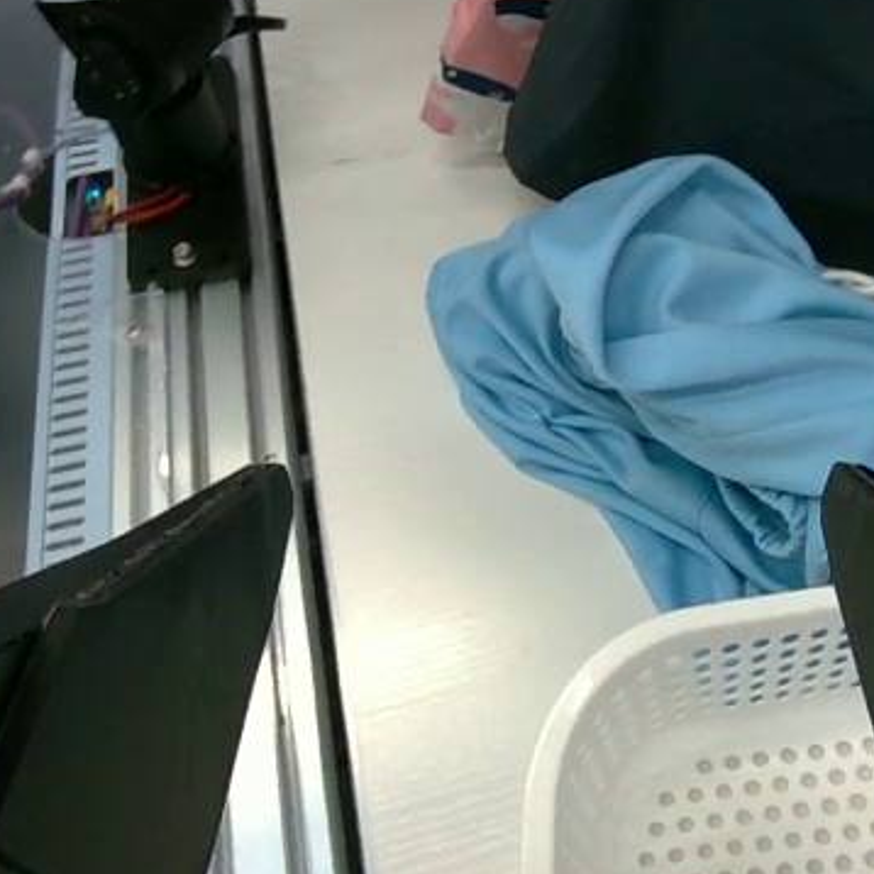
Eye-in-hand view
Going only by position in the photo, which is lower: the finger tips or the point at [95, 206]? The finger tips.
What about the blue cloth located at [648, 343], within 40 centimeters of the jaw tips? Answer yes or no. Yes.
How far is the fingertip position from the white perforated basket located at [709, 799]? 29.3 centimeters.
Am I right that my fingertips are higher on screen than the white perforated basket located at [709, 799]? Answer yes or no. Yes.
